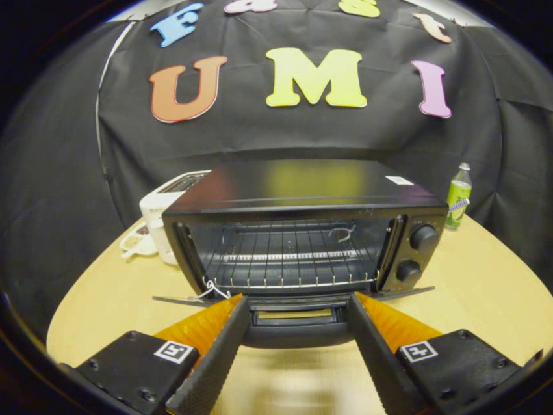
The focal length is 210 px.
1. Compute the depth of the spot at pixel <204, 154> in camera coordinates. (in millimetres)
Looks like 698 millimetres.
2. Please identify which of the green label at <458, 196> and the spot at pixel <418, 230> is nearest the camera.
The spot at pixel <418, 230>, by the look of it.
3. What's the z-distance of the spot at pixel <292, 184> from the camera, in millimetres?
Somewhere near 241 millimetres.
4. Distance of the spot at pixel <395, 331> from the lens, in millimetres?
I'd say 76 millimetres.
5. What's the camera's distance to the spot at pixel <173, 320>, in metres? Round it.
That's 0.24 metres.
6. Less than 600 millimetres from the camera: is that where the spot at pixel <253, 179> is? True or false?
true
